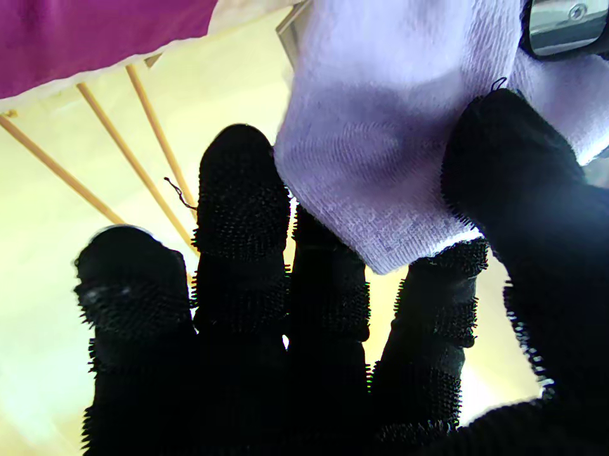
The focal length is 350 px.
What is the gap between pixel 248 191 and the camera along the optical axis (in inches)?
3.29

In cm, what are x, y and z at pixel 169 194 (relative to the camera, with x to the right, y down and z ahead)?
(-19.9, -5.0, 52.1)

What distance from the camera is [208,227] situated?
86 millimetres

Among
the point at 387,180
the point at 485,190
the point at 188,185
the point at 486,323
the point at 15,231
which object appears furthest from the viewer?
the point at 486,323

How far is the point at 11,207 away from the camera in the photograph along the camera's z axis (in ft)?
1.42

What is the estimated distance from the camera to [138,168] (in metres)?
0.50

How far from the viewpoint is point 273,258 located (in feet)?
0.30

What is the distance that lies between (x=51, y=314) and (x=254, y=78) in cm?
43.6

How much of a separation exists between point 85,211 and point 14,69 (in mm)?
205

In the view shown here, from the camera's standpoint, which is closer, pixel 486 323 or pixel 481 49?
pixel 481 49

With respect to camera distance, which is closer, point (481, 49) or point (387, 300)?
point (481, 49)

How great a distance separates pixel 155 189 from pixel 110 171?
0.06 m

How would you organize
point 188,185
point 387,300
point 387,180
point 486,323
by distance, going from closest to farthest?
point 387,180, point 188,185, point 387,300, point 486,323

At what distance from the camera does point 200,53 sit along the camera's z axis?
0.52m

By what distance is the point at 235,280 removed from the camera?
0.288 ft

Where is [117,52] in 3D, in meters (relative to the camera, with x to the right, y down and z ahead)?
(-0.198, -0.186, 0.374)

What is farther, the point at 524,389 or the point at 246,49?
the point at 524,389

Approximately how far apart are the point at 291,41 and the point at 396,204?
0.58 metres

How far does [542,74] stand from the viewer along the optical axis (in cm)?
9.5

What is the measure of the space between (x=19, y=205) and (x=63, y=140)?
3.77 inches

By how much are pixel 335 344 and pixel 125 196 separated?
0.48 metres

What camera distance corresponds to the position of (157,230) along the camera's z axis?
520 mm

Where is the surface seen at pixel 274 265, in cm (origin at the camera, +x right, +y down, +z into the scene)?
(-0.8, 1.0, 9.1)
